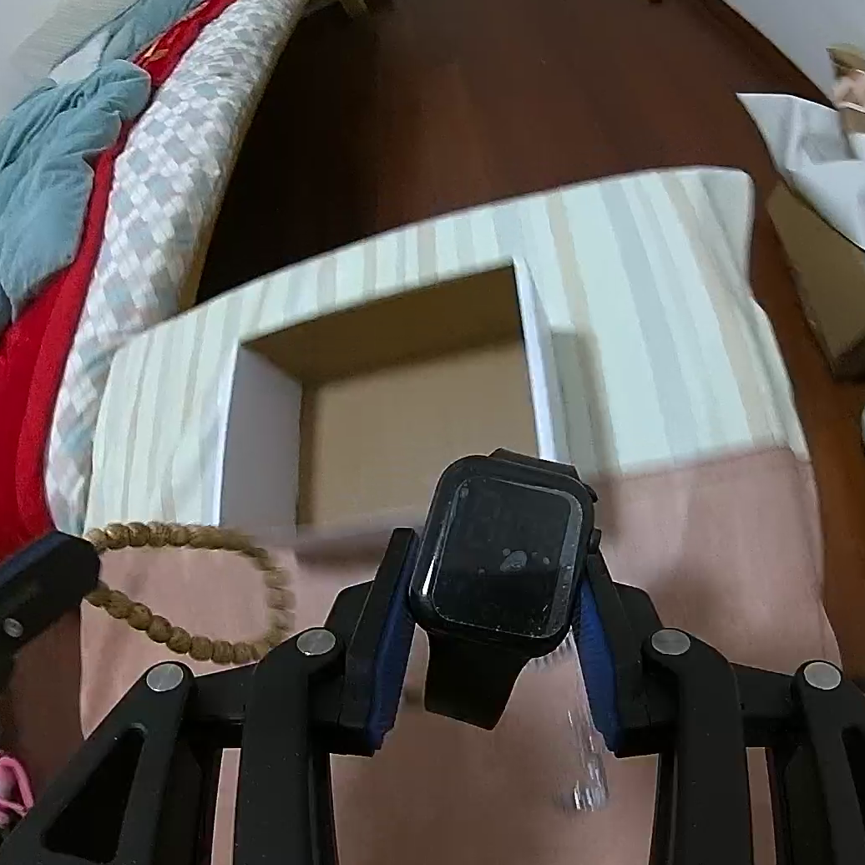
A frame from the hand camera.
[request] In comparison with the box @ (349,407), is the black smartwatch @ (506,539) positioned left or right in the photo?
A: right B: left
[reply] A
[request] Is the black smartwatch @ (506,539) less than 57 millimeters in width?
A: No B: Yes
[reply] B
[request] The box @ (349,407) stays where it is. Does the pink cloth @ (469,841) need to move up or down in the image to get there?
A: down B: up
[reply] B
[request] Relative to the black smartwatch @ (506,539), is the pink cloth @ (469,841) closer to or farther from the camera?
A: closer B: farther
[reply] B
[request] Would a robot that picked up the black smartwatch @ (506,539) and carried it to the box @ (349,407) need to move it farther from the camera or closer to the camera?
A: closer B: farther
[reply] B
[request] Looking from the box @ (349,407) in the image, is the black smartwatch @ (506,539) up or down?
A: up B: down
[reply] B
